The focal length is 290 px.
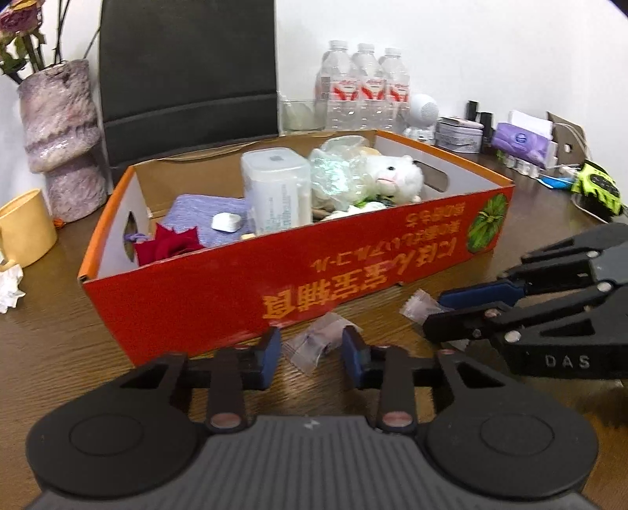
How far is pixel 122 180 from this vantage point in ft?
0.744

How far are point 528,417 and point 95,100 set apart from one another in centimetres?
56.8

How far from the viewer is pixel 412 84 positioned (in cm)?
56.8

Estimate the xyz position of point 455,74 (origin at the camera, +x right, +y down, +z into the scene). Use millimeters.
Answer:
(372, -493, 586)

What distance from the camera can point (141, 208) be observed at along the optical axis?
0.914 feet

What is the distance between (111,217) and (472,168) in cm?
32.8

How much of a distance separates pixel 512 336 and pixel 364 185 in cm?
18.9

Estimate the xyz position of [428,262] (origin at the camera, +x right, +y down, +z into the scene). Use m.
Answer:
(0.088, 0.000, 0.212)

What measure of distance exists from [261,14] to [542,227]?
486 millimetres

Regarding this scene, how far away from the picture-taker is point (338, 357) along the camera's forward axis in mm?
165

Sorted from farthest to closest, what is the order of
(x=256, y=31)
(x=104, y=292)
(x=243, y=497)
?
(x=256, y=31), (x=104, y=292), (x=243, y=497)

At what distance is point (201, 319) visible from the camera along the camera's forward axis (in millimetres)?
149

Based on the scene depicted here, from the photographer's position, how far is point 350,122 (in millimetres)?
518

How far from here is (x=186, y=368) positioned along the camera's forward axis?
3.37 inches

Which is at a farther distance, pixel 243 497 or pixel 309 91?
pixel 309 91

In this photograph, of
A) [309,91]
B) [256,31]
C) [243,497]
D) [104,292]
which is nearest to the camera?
[243,497]

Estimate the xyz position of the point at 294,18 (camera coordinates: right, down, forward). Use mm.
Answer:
(-33, -451, 402)

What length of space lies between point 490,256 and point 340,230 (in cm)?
18.7

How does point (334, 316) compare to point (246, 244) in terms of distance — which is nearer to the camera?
point (246, 244)

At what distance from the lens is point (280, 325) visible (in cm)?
17.8

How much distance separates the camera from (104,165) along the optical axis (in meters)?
0.382

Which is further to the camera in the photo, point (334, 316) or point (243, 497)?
point (334, 316)

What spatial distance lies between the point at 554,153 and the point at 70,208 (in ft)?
3.533
